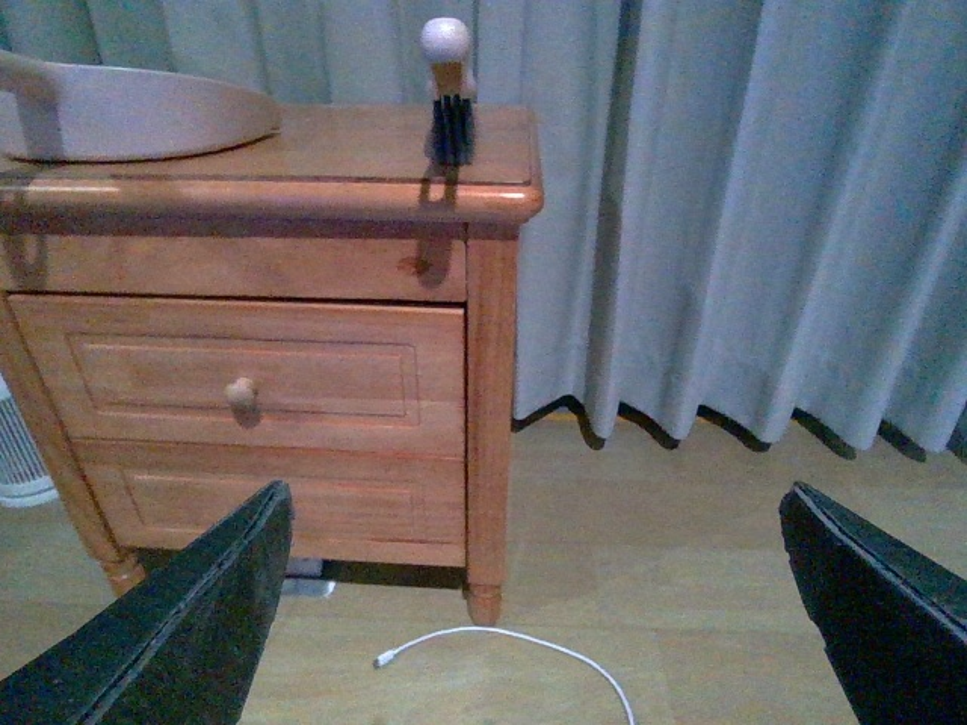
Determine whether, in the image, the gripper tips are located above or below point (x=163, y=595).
Above.
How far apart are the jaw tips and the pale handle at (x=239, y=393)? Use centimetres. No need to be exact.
Roughly 45 cm.
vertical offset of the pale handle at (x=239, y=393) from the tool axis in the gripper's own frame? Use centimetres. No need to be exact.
Down by 20 cm.
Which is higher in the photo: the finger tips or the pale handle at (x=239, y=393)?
The pale handle at (x=239, y=393).
